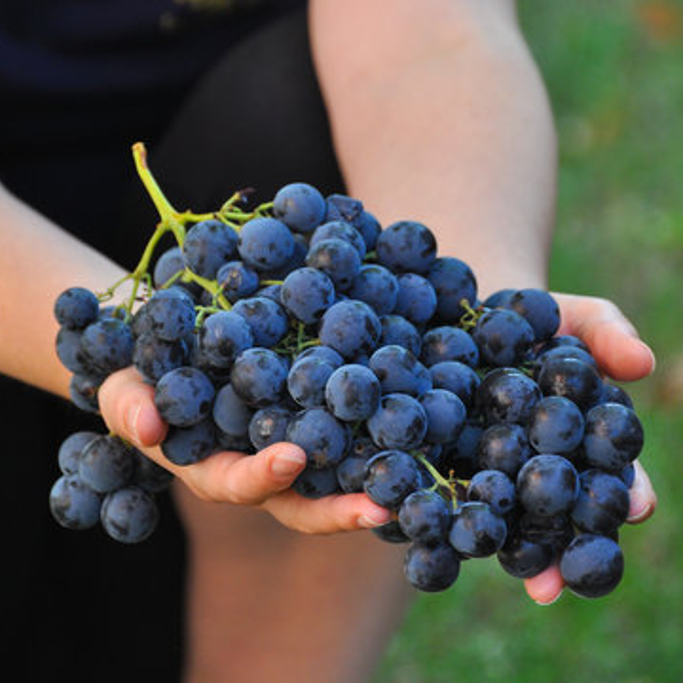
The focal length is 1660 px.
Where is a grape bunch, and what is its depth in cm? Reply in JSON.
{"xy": [353, 386], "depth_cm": 48.3}
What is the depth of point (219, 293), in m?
0.52
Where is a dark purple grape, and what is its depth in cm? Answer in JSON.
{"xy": [570, 382], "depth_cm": 50.8}
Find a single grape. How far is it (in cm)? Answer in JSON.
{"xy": [611, 437], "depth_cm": 49.9}
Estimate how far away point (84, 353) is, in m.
0.53
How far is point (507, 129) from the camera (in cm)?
69.2
